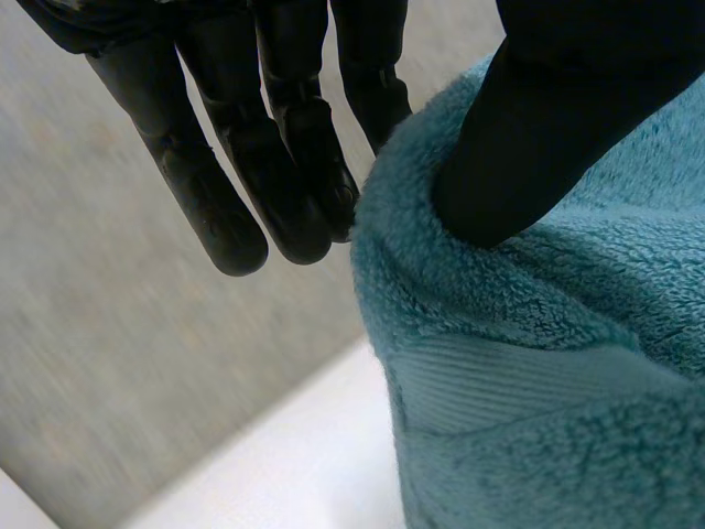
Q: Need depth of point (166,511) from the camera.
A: About 51.7 centimetres from the camera.
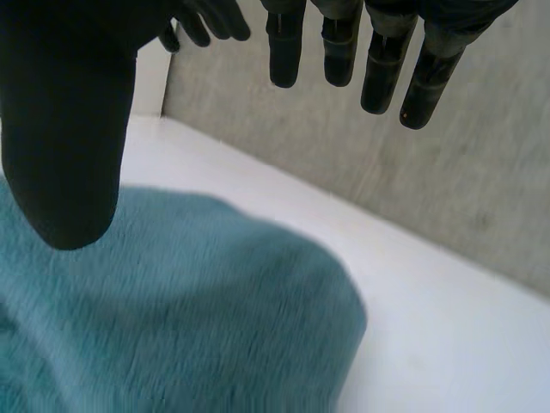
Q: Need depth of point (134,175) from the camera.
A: About 49.0 centimetres from the camera.
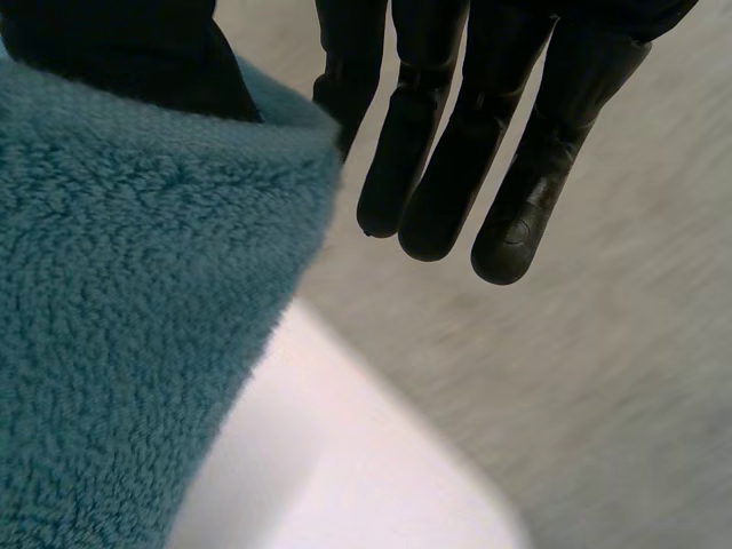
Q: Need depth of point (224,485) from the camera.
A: About 32.3 centimetres from the camera.
